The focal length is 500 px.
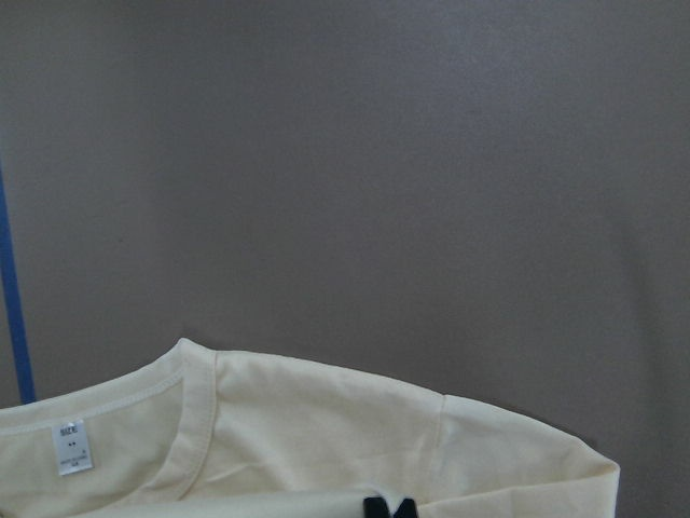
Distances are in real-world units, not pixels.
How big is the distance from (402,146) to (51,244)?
0.20m

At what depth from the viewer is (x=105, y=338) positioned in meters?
0.27

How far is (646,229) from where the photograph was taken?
0.22 metres

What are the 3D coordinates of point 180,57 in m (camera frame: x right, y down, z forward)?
(-0.091, -0.110, 0.274)

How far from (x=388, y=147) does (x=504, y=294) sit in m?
0.09

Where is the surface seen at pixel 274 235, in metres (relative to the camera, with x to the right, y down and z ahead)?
(-0.037, -0.011, 0.258)

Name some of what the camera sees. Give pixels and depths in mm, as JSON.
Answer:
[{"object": "label", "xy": [72, 445], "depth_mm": 271}]

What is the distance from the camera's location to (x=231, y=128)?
0.873ft

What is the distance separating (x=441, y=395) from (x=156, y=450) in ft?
0.49

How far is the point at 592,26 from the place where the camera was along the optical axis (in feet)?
0.76

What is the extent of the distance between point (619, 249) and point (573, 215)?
2.5 centimetres

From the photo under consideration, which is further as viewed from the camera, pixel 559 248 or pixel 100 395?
pixel 100 395

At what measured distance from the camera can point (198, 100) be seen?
27.1 centimetres

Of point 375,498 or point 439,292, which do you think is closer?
point 375,498

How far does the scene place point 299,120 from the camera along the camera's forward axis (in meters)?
0.26

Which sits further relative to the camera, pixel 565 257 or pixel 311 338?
pixel 311 338

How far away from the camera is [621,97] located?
0.23 m

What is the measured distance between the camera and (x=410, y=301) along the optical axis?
24.3cm
